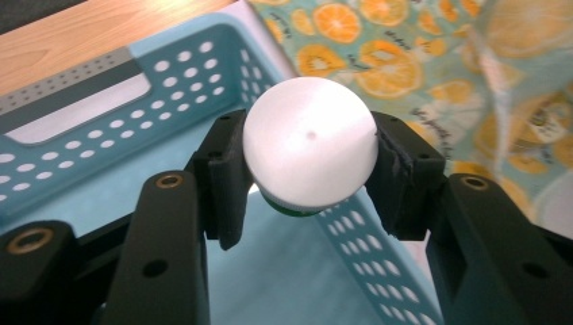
Estimate the camera's range to the surface at (503, 202).

The surface at (503, 202) sits about 66 millimetres away.

the depth at the surface at (19, 129)?

The depth is 165 millimetres.

Give the depth of the surface at (168, 57) relative to the camera.

177 millimetres.

What is the distance between the camera and the surface at (300, 285)?

Approximately 205 millimetres.

the depth at the surface at (214, 149)?

It's roughly 77 millimetres from the lens.

